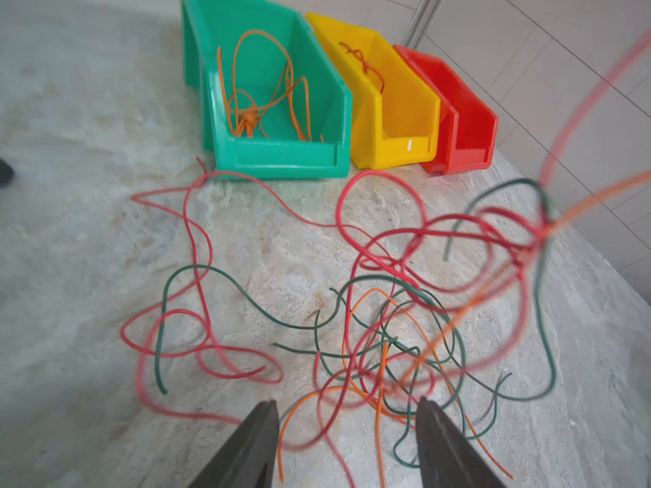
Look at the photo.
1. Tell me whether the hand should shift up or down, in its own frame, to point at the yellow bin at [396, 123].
up
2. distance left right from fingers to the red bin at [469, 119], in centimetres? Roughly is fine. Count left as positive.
-18
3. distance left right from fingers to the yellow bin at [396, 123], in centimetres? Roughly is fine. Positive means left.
-7
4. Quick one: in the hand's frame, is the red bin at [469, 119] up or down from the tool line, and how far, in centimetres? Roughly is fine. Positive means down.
-7
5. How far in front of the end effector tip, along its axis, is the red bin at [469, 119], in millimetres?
397
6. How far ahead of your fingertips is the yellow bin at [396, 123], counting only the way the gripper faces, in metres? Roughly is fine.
0.35
